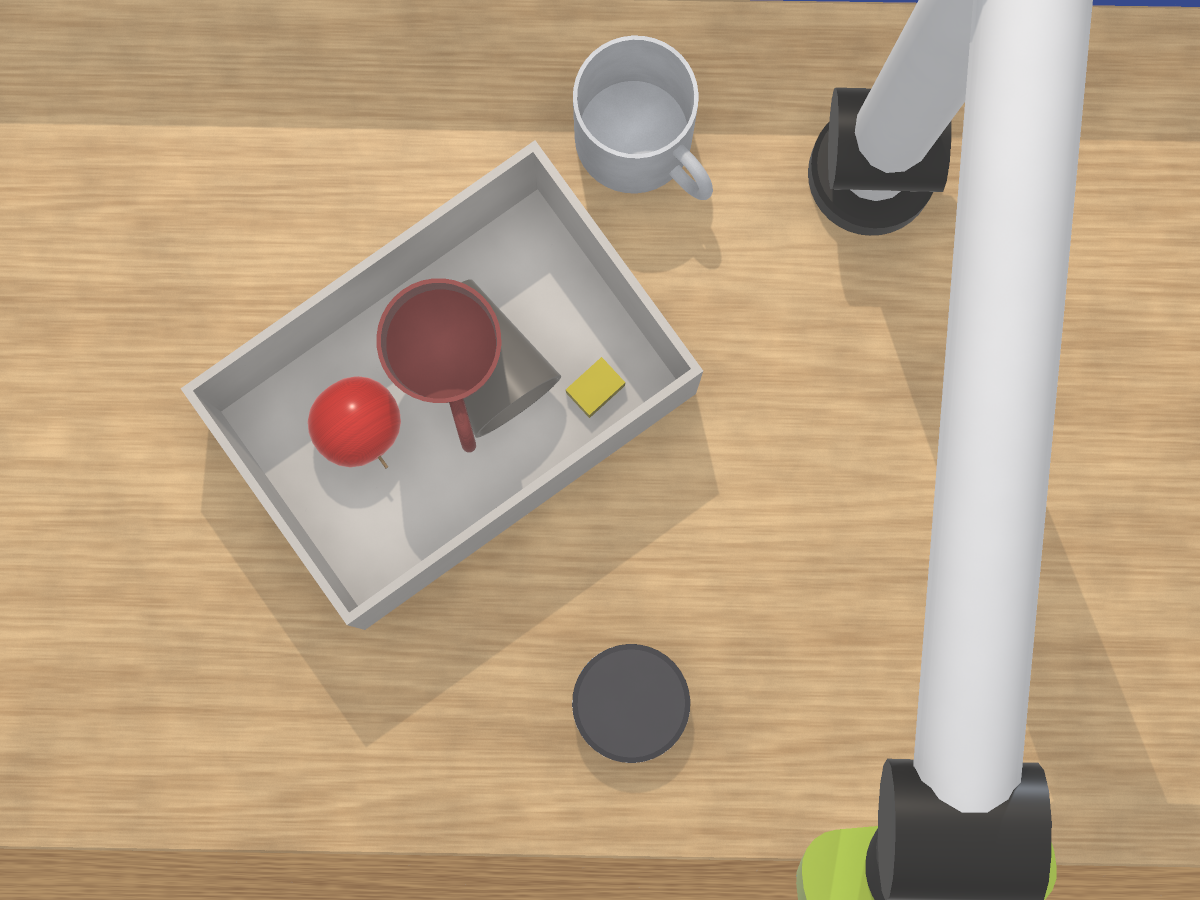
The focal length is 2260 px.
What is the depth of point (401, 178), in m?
1.696
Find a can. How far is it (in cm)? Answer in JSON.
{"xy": [631, 703], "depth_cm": 161.9}
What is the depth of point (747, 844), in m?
1.643
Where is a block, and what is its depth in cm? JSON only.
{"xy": [595, 387], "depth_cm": 165.7}
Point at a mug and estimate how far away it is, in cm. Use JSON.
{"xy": [440, 345], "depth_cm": 159.7}
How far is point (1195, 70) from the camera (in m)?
1.705
